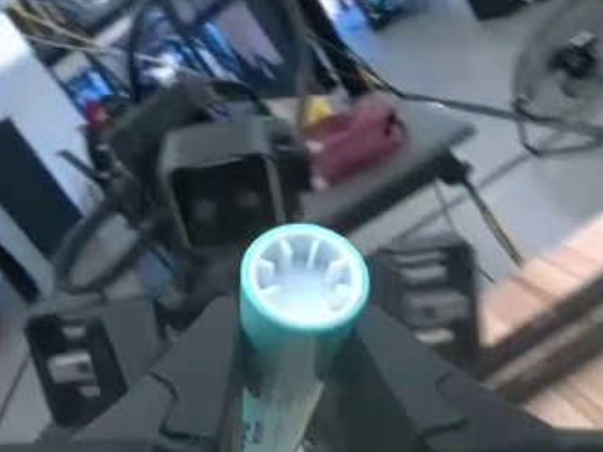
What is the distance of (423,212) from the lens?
278.0 centimetres

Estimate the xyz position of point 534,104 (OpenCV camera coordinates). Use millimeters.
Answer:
(1016, -536, 2744)

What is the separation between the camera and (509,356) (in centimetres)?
63.9

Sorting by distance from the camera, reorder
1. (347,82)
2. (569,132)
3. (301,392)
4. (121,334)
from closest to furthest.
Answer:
(301,392) < (121,334) < (347,82) < (569,132)

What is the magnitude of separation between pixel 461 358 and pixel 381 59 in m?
5.249

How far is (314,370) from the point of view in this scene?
9.5 centimetres

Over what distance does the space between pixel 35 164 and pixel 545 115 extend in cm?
441.0

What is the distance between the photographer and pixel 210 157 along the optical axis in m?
0.231

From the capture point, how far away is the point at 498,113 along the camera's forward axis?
3361 millimetres

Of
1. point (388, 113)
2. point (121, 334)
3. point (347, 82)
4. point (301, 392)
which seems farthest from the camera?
point (347, 82)

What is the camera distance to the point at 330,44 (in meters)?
1.168

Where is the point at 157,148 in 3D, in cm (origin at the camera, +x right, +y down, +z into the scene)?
(-7.2, -3.8, 28.7)

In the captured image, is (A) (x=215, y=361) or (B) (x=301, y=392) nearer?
(A) (x=215, y=361)

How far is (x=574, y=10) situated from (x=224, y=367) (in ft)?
9.800

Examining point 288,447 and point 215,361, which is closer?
point 215,361

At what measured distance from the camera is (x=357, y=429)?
0.279 ft

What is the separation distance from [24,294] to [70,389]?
5765mm

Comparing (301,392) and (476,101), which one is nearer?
(301,392)

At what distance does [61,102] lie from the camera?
511.8 centimetres

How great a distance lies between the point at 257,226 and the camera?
0.248m

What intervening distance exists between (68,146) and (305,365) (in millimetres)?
5597

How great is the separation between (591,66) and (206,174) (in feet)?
9.021

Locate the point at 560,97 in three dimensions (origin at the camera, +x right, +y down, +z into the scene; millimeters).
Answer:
(1111, -559, 2712)
